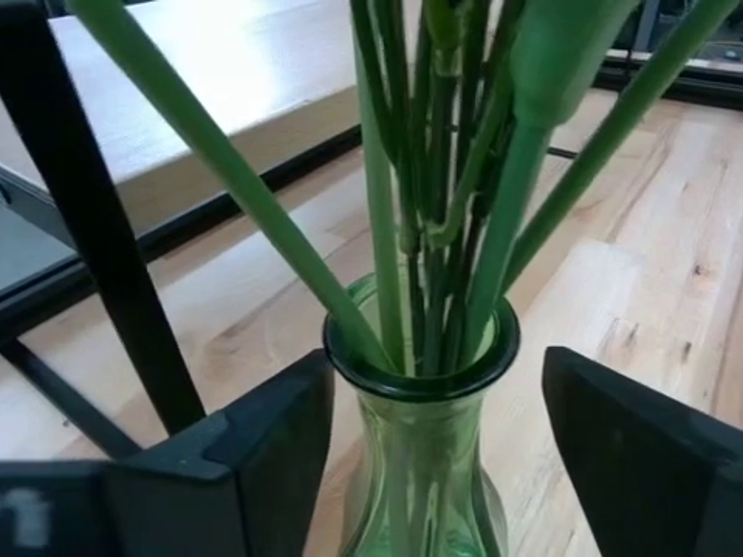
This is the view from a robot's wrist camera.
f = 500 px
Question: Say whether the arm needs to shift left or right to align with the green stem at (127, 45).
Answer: Left

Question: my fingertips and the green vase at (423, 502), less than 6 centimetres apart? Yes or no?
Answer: Yes

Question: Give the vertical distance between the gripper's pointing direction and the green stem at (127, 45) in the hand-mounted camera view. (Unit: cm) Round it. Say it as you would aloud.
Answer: Up: six centimetres

